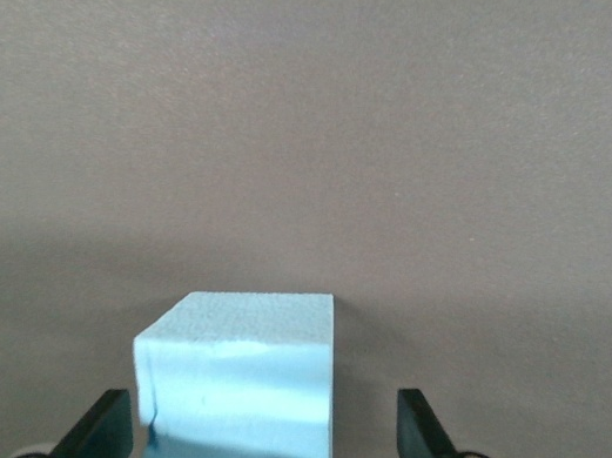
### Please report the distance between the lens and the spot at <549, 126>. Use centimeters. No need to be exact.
Roughly 18 centimeters

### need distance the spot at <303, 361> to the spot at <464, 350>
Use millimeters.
Roughly 95 millimeters

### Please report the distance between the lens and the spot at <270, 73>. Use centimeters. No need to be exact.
Roughly 18 centimeters

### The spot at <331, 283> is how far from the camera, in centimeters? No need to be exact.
Roughly 19 centimeters

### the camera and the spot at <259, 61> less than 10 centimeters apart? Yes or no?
No

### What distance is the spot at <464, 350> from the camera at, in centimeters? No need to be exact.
Roughly 19 centimeters

